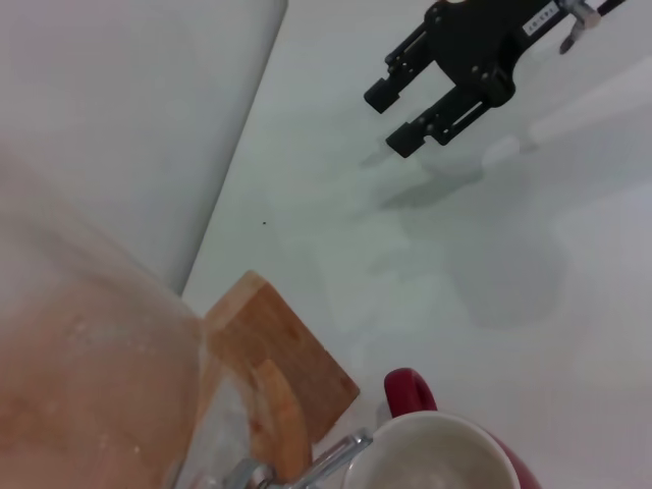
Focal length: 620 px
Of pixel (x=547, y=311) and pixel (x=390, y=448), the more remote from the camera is pixel (x=547, y=311).
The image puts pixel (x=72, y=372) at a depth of 17 centimetres.
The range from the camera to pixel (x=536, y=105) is 47 centimetres.
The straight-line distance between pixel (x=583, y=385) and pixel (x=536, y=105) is 22 centimetres.
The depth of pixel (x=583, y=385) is 35 centimetres.
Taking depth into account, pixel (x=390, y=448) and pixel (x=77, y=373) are 17 centimetres apart.
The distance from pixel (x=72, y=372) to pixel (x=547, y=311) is 29 centimetres.
